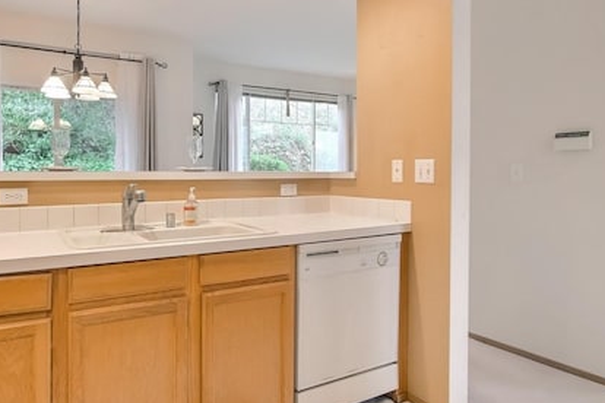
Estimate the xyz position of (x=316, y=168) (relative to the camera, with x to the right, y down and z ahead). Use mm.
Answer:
(189, -537, 6972)

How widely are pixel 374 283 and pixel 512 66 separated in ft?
5.79

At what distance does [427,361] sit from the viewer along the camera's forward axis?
2.23 metres

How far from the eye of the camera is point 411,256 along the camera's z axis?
89.3 inches

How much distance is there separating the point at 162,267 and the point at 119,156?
3.49m

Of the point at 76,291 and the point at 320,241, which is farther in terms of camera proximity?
the point at 320,241

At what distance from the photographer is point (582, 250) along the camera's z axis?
8.77ft

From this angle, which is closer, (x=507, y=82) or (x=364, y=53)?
(x=364, y=53)

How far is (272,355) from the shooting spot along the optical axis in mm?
1848

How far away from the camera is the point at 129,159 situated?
460cm

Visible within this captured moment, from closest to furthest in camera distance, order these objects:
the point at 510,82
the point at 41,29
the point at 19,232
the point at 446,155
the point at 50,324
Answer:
the point at 50,324
the point at 19,232
the point at 446,155
the point at 510,82
the point at 41,29

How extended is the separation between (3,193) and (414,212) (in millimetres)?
1883

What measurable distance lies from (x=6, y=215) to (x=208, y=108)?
4317mm

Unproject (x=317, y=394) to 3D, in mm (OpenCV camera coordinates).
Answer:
(54, 843, 1993)

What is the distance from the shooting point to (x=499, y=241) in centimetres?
306

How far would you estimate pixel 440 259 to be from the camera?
7.02 ft

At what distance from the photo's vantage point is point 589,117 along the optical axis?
258 cm

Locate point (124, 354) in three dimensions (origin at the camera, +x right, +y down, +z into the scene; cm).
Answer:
(-62, 53, 148)

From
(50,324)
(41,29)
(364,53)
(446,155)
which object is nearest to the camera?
(50,324)

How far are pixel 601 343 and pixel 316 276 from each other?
1.74 metres

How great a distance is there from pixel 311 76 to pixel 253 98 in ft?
3.87

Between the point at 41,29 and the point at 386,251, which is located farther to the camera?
the point at 41,29

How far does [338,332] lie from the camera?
202 cm
